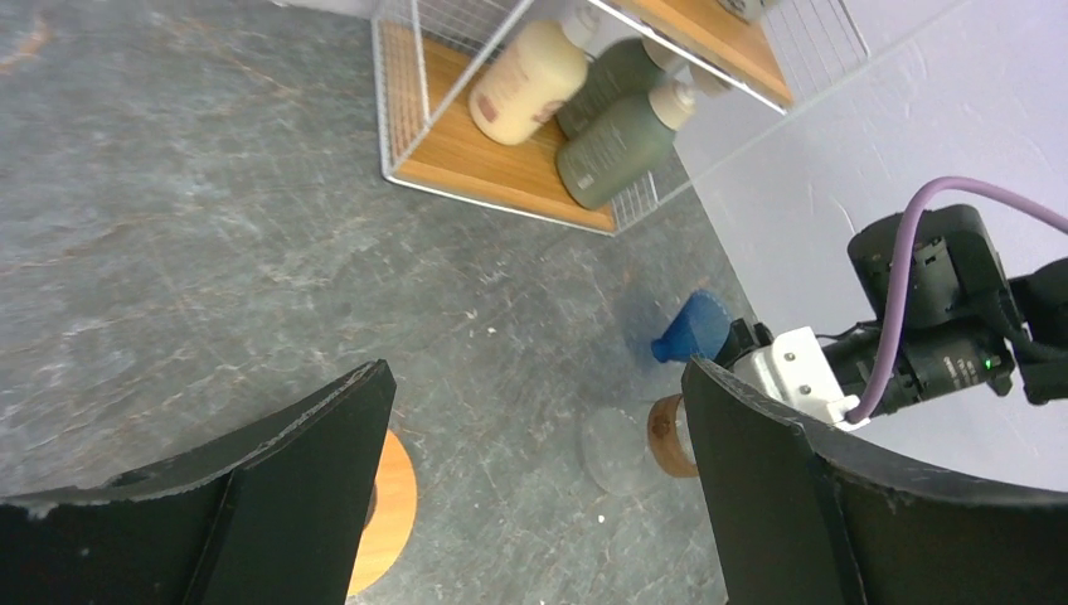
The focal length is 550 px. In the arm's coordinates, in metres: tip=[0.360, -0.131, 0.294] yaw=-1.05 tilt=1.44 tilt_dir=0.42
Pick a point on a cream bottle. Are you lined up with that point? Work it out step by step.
Cream bottle: pixel (535, 76)
Going straight down, the gripper lands at: (279, 512)
Error right in the image ~ 0.116 m
Error up in the image ~ 0.389 m
Image right, in the arm's axes = (cos(yaw), sin(yaw)) = (cos(-1.05), sin(-1.05)) = (0.498, -0.867)
Image up, in the arm's axes = (-sin(yaw), cos(yaw)) = (0.867, 0.498)
Move = error right * image right + error up * image up = 0.116 * (0.498, -0.867) + 0.389 * (0.867, 0.498) = (0.395, 0.093) m
New position = tip + move = (0.360, -0.131) + (0.395, 0.093) = (0.755, -0.038) m
Distance to move = sqrt(0.395**2 + 0.093**2) = 0.406 m
Lined up (within 0.02 m)? 0.406 >= 0.02, so no
